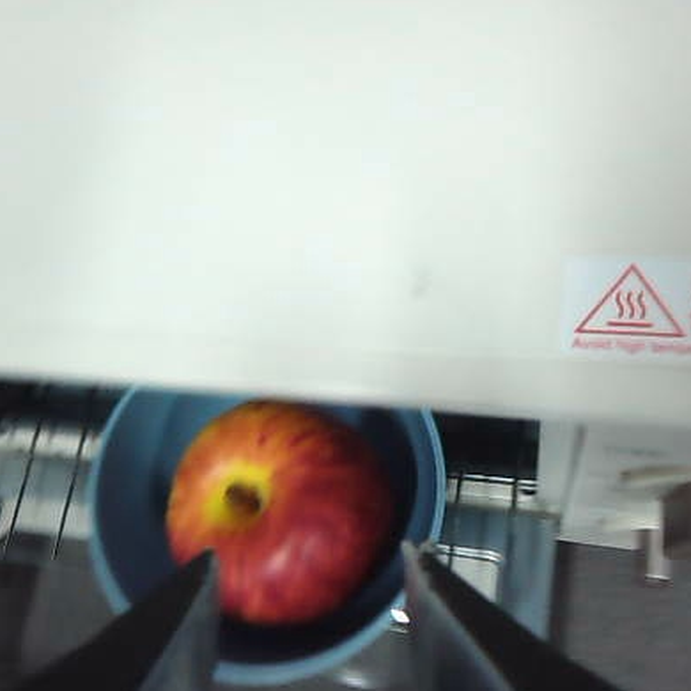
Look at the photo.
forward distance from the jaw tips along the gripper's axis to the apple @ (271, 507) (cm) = 10
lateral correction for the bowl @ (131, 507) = left
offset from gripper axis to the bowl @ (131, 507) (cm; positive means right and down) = (-6, 6)
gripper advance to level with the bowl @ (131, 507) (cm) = 13
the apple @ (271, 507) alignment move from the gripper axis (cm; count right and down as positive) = (-1, 4)
